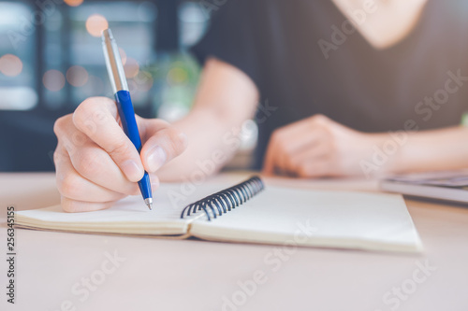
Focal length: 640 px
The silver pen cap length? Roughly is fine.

2 inches end to end.

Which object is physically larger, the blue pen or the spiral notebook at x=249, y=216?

The spiral notebook is the bigger object.

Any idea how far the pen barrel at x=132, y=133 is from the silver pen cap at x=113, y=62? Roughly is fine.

My estimate is 2 inches.

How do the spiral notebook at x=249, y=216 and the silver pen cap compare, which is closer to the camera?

The spiral notebook is nearer the lens.

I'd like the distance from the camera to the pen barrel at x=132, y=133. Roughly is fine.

It's roughly 18 inches from the lens.

